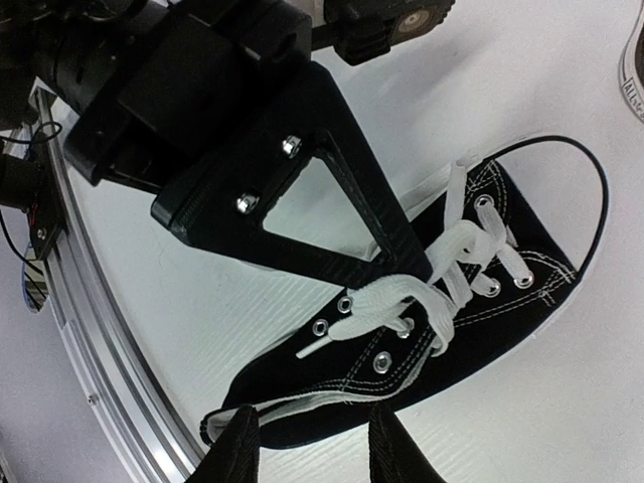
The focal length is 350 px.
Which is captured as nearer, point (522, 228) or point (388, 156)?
point (522, 228)

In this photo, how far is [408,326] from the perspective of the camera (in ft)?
0.457

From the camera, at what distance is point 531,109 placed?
176 mm

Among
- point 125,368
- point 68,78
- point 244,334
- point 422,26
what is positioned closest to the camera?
point 68,78

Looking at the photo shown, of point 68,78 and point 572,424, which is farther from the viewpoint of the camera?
point 572,424

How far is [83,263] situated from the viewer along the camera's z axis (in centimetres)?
29.8

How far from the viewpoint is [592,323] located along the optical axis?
14.9cm

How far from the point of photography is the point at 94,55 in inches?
3.53

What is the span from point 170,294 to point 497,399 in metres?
0.242

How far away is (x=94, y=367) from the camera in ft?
0.883

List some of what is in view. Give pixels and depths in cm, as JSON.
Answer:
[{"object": "shoe", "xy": [423, 352], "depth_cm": 13.0}]

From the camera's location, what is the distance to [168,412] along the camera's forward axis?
24.3 centimetres

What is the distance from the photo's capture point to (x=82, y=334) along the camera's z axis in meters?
0.282

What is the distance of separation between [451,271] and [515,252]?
0.035m

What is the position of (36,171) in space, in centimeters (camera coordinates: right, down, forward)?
(-34.7, -8.8, 33.1)

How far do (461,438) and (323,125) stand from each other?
183mm

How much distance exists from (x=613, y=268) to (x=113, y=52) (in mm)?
256

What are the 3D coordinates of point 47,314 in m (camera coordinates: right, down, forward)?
(-0.311, 0.084, 0.316)
